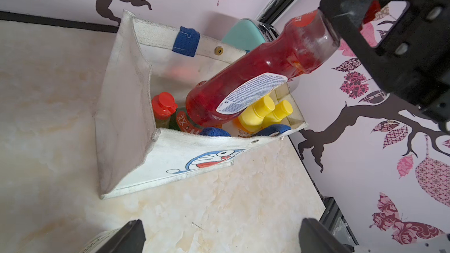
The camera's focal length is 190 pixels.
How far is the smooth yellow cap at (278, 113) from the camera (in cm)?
33.8
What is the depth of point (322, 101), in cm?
76.9
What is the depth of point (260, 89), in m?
0.20
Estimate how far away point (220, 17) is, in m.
0.72
